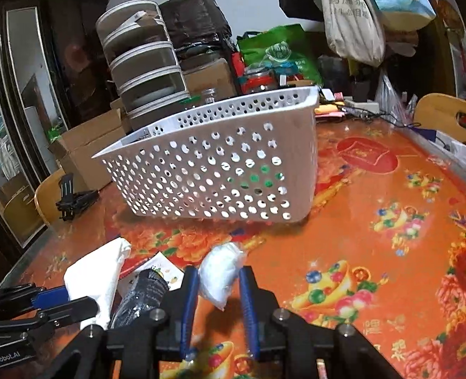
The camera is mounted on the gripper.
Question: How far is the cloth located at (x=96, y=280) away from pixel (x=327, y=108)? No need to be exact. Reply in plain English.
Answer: That's roughly 0.65 m.

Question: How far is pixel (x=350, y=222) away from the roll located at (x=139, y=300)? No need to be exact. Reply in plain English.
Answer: That's roughly 0.22 m.

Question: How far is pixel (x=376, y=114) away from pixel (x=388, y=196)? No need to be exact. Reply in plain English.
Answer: That's roughly 0.45 m.

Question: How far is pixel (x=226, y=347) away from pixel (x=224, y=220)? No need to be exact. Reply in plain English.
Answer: That's roughly 0.16 m.

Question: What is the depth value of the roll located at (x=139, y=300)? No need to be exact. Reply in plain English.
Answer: The camera is 0.13 m from the roll located at (x=139, y=300).

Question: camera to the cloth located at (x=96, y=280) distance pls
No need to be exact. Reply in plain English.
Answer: It's 0.14 m away.

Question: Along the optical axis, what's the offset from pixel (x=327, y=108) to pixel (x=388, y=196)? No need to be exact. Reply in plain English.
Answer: Estimated -0.33 m.

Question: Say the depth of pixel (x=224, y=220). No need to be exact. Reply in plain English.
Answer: The depth is 0.27 m.

